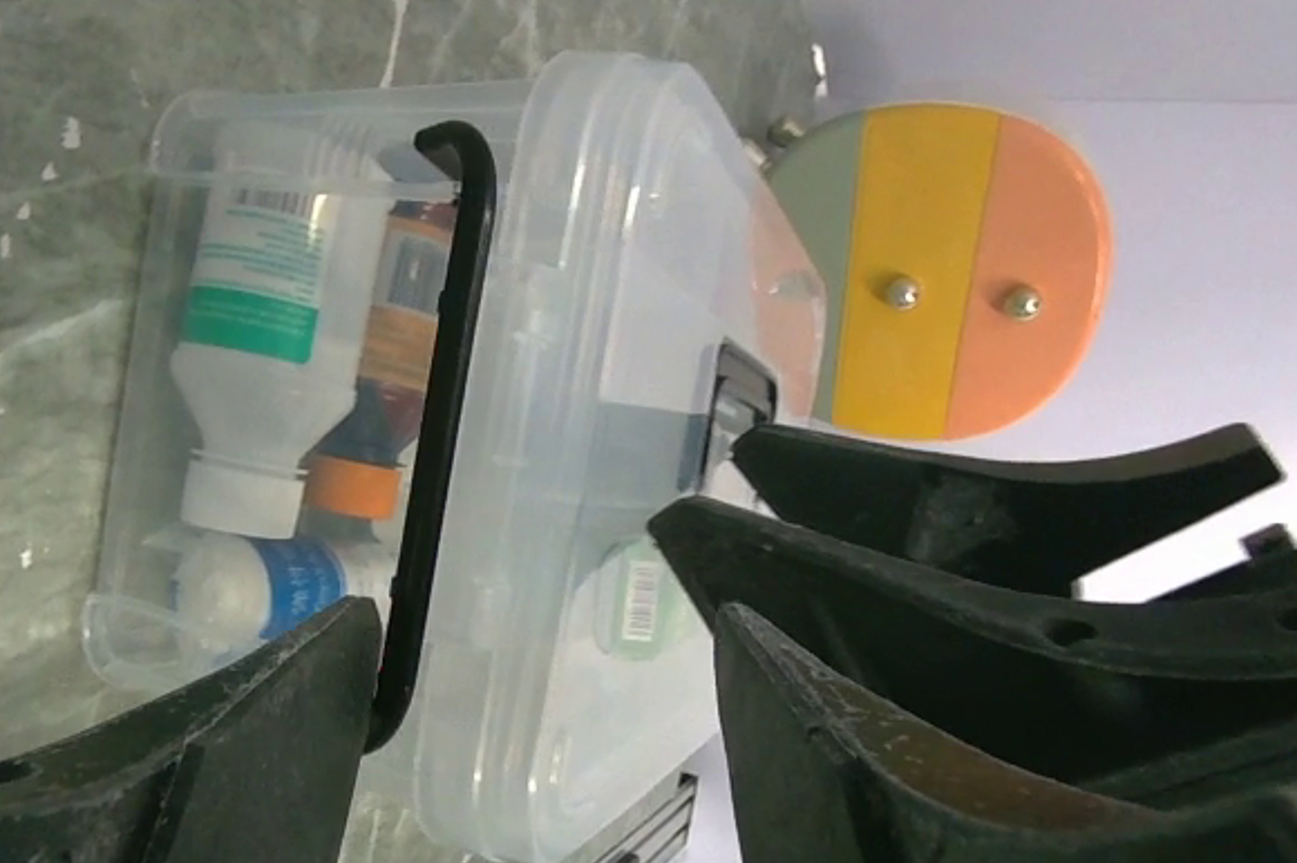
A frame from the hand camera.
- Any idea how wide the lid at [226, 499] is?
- roughly 1.7 centimetres
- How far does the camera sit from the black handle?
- roughly 14.8 centimetres
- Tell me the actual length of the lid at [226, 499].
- roughly 2.8 centimetres
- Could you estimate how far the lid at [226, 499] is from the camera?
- roughly 21.9 centimetres
